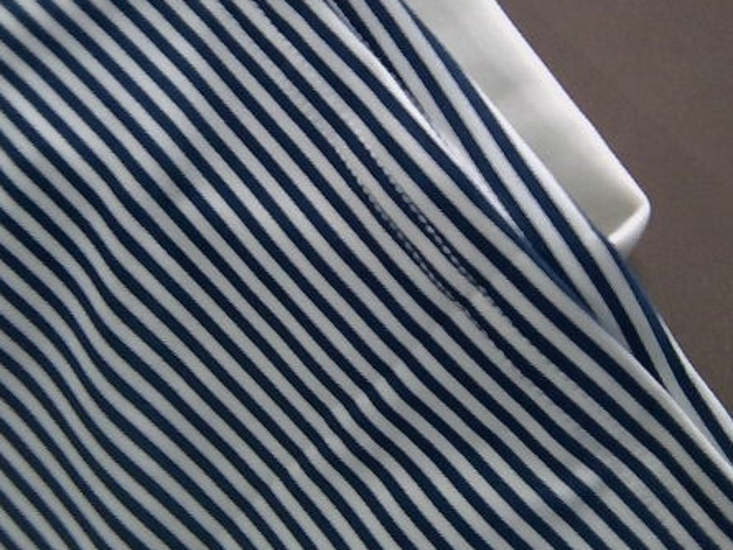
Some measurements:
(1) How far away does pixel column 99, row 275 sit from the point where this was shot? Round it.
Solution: It's about 18 cm away.
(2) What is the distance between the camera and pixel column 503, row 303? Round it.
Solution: About 18 cm.
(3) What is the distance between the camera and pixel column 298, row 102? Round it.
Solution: Close to 19 cm.
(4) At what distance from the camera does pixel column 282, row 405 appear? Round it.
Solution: About 18 cm.
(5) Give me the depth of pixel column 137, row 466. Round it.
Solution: That's 18 cm.
